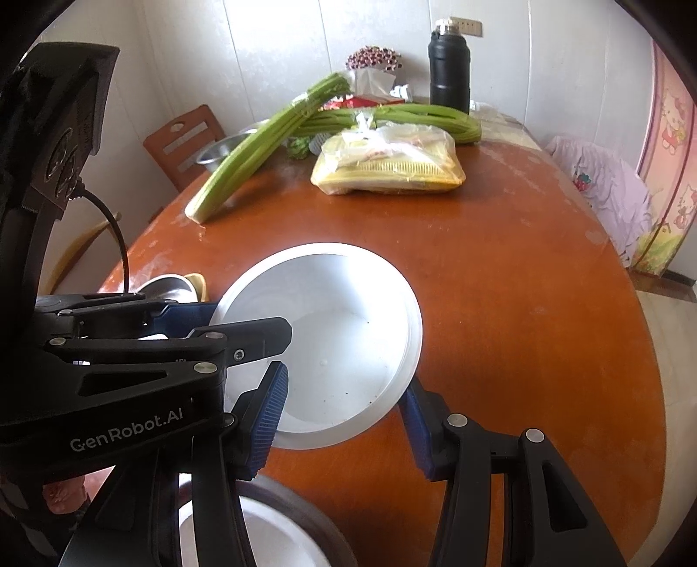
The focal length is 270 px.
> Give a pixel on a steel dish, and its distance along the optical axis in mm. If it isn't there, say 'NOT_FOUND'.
314,528, 103 mm
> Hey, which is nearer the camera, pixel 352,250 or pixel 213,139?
Pixel 352,250
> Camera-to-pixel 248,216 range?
371 mm
